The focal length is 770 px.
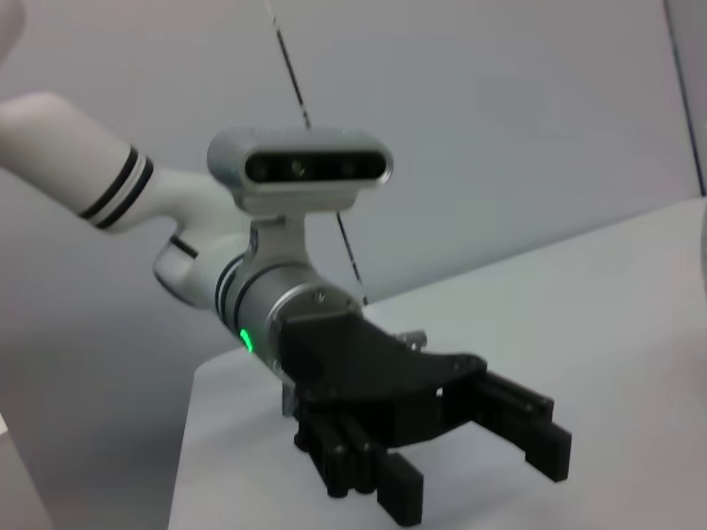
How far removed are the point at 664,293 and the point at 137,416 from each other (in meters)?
0.546

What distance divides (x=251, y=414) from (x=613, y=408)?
11.58 inches

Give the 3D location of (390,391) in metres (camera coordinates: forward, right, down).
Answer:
(0.330, 0.016, 0.054)

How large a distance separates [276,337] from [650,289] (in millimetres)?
370

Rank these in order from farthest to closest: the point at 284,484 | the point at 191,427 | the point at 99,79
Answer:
the point at 99,79 > the point at 191,427 > the point at 284,484

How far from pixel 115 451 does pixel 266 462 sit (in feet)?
1.181

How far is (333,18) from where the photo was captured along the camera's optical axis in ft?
2.532

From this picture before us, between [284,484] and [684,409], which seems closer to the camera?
[684,409]

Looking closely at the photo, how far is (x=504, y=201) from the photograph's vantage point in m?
0.836

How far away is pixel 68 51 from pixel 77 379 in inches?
13.00

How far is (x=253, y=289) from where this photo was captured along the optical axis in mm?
438

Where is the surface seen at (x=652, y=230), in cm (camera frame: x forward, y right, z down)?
(78.6, 30.6, -3.5)

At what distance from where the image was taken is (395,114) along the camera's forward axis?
80.0 cm

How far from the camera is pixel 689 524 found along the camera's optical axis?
356 mm

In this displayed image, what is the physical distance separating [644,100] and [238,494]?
0.595 meters

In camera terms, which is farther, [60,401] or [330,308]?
[60,401]

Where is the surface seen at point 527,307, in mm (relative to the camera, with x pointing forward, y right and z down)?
(682, 154, 37)

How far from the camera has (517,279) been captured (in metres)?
0.763

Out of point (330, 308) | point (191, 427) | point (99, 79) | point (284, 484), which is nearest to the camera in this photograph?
point (330, 308)

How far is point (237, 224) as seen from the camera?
512 mm

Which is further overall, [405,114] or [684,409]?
[405,114]

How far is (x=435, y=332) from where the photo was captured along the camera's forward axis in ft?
2.262

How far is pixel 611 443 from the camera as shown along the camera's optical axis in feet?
1.438
